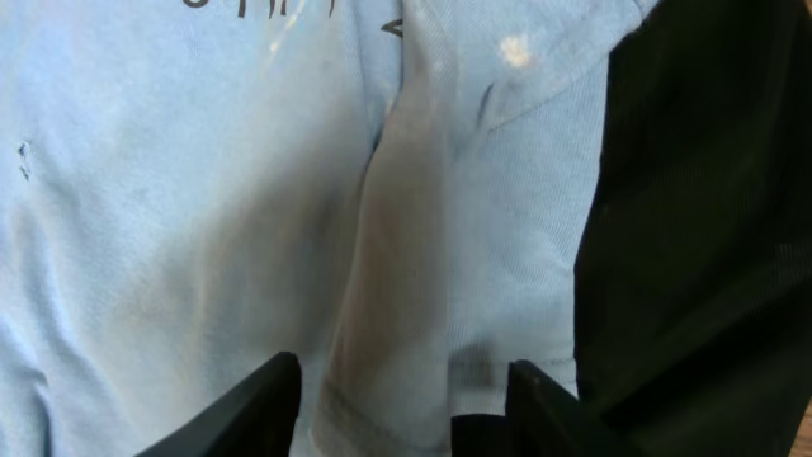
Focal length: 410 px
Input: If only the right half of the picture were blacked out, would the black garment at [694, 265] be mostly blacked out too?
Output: Yes.
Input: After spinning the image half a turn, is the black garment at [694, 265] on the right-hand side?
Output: No.
